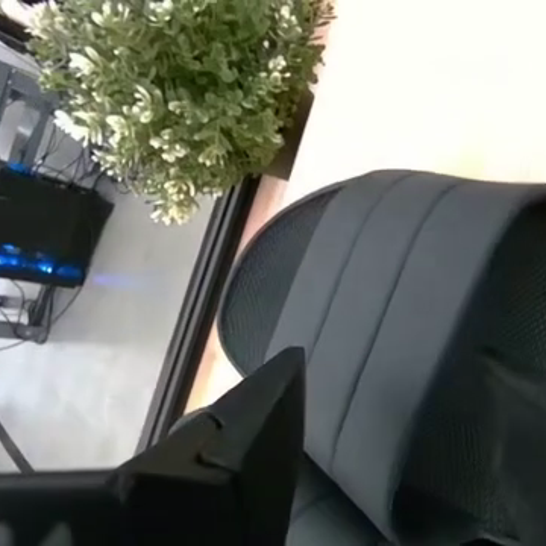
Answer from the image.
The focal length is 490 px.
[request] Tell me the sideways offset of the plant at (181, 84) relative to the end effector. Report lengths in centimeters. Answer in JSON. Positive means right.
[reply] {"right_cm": -10.0}
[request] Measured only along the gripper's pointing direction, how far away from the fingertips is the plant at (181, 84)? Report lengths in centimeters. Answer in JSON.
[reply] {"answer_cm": 19.3}
